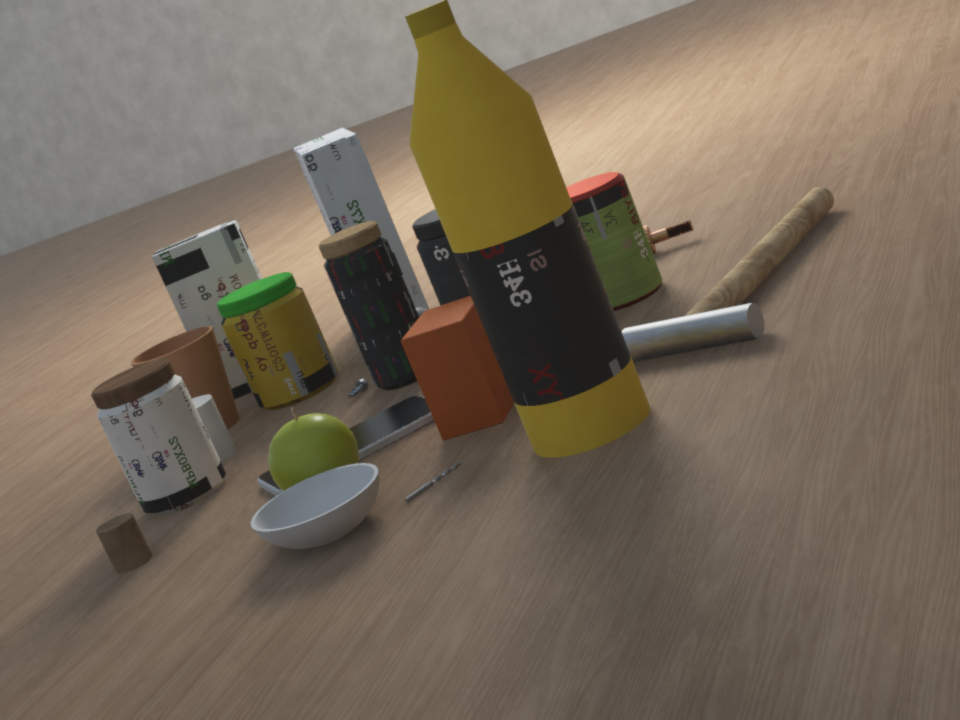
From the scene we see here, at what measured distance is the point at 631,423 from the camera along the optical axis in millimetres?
1005

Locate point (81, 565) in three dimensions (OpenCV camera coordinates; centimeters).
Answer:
(-32.7, 16.9, 120.7)

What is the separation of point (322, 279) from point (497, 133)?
1152 mm

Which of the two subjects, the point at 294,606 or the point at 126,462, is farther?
the point at 126,462

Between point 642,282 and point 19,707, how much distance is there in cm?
63.5

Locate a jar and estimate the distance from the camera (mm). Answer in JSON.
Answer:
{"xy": [158, 437], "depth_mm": 1225}

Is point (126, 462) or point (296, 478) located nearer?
point (296, 478)

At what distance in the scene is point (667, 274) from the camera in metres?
1.362

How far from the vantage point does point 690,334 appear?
110.1cm

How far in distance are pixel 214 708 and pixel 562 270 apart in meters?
0.356

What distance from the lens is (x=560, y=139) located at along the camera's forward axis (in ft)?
8.124

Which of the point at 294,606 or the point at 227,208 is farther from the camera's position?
the point at 227,208

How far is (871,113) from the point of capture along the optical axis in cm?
169.1

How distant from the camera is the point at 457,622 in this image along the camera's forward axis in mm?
821

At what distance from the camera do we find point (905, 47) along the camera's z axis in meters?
2.020

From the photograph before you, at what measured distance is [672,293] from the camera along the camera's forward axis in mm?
1293

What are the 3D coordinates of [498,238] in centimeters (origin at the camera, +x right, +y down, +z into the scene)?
(1.2, -7.9, 96.2)

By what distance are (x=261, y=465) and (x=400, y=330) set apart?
17.4 cm
